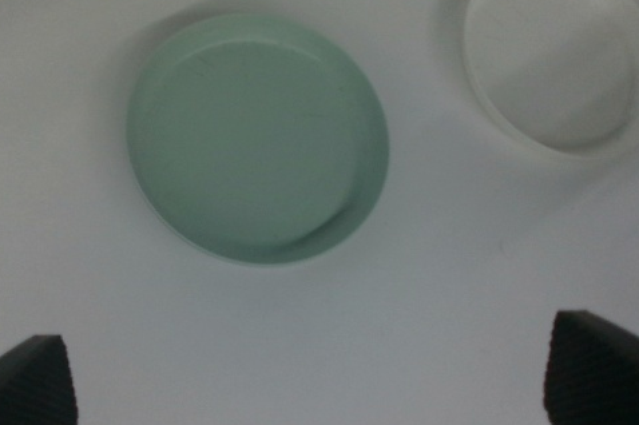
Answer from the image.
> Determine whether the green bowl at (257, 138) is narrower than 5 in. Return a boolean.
false
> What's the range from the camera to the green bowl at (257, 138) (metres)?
0.444
